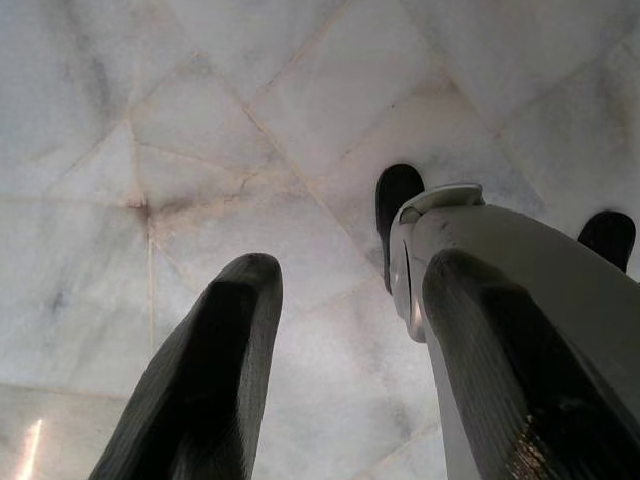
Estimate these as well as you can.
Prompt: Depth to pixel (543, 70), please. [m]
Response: 0.597 metres

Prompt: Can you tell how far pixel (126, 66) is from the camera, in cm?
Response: 63.7 centimetres

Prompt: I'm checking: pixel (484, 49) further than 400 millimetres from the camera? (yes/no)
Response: yes

